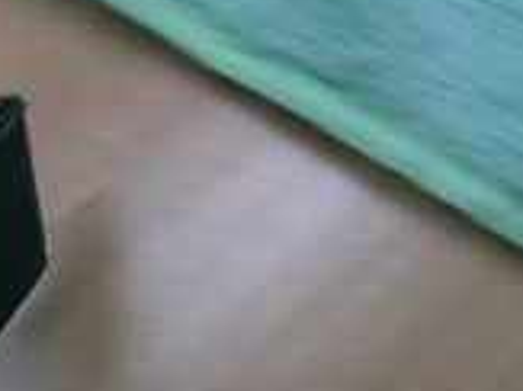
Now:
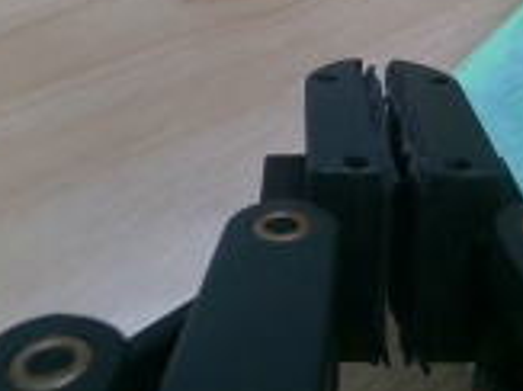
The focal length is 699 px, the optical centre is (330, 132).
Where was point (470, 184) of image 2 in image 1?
on the gripper
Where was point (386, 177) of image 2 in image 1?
on the gripper
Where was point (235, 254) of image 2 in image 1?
on the gripper
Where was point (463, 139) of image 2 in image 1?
on the gripper
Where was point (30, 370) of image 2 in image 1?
on the gripper
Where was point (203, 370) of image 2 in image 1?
on the gripper
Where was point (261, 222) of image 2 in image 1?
on the gripper
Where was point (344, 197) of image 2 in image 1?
on the gripper
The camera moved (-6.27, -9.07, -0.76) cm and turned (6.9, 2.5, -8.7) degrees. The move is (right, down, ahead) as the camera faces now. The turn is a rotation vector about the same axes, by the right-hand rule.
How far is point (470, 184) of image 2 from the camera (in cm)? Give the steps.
Match in image 1: it moves with the camera, so can't triangulate
Depth ≈ 8.6 cm
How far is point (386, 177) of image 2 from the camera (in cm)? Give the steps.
Match in image 1: it moves with the camera, so can't triangulate
Depth ≈ 8.8 cm
